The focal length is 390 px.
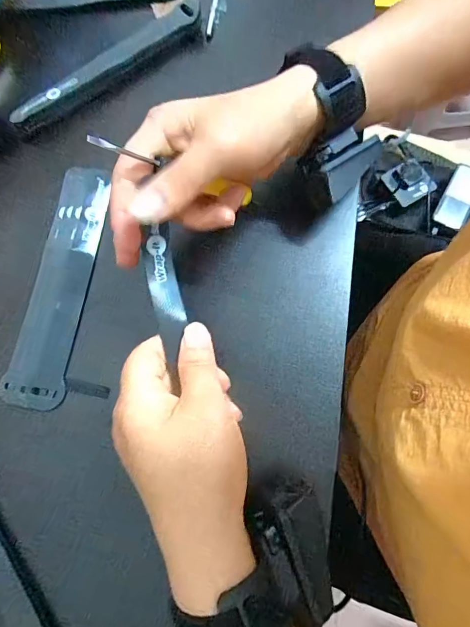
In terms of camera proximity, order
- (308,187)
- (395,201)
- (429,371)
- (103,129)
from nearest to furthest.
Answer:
(429,371) → (308,187) → (103,129) → (395,201)

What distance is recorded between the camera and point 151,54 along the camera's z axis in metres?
0.35

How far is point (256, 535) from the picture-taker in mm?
223

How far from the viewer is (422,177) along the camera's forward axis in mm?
676

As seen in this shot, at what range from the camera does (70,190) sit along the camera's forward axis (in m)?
0.34

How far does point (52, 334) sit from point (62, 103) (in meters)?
0.20

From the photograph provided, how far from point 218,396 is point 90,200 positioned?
0.699 feet

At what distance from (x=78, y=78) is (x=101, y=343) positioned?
236 millimetres

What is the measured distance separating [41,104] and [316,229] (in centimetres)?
26.3

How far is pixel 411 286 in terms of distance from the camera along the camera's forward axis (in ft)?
1.22

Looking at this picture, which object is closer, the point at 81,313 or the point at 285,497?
the point at 285,497

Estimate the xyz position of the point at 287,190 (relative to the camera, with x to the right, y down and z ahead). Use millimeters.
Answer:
(42, -99, 312)

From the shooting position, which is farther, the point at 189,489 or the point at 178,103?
the point at 178,103

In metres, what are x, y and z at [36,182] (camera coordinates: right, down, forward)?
(-0.182, -0.120, 0.356)

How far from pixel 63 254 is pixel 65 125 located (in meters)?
0.13

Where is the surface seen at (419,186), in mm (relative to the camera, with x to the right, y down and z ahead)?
(322, -223, 674)

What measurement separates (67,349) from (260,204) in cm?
19.3

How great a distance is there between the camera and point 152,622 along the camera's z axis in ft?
0.94

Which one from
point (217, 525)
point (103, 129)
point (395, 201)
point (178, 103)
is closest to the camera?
point (217, 525)

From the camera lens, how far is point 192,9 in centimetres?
34.9

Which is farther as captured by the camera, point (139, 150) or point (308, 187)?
point (308, 187)

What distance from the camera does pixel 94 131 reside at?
36.9cm

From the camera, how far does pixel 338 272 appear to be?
0.34m
